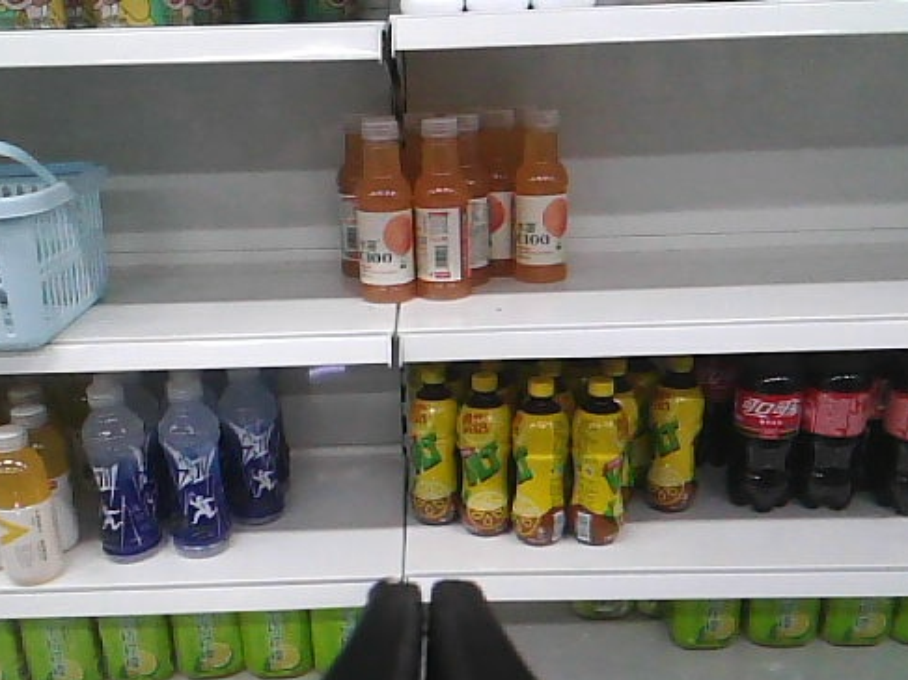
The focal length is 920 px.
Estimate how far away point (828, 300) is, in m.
1.01
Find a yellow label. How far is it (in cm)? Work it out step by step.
Location: (599, 446)
Edges: (599, 414), (599, 515)
Size in pixels = 515 - 414 = 101 px
True size ≈ 12.5 cm
Depth = focal length × true size / size in pixels = 920 × 12.5 / 101 = 113.9 cm
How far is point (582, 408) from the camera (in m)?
1.07
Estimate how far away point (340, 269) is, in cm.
122.0
